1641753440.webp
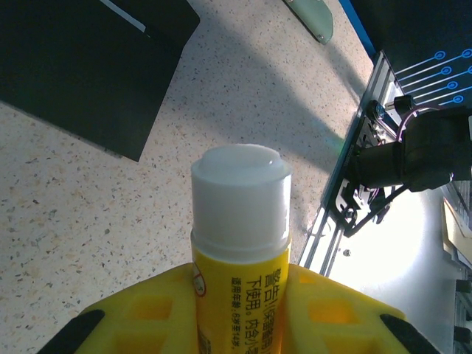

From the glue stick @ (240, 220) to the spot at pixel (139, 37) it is 23.6 centimetres.
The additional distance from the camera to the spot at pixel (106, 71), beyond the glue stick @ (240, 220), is 15.9 centimetres.
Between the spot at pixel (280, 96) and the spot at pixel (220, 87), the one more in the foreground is the spot at pixel (220, 87).
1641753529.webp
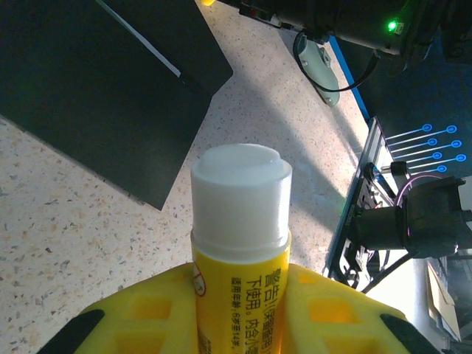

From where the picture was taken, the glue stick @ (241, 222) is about 6.0 centimetres away.
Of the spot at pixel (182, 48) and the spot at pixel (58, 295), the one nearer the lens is the spot at pixel (58, 295).
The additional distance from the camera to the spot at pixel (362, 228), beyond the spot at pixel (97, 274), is 24.6 centimetres.
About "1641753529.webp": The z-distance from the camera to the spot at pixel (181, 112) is 23.9 centimetres.
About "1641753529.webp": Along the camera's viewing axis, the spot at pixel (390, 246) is 39.9 centimetres out.
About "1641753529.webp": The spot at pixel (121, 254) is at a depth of 18.3 centimetres.
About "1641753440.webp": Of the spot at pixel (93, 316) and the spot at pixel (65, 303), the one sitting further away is the spot at pixel (65, 303).
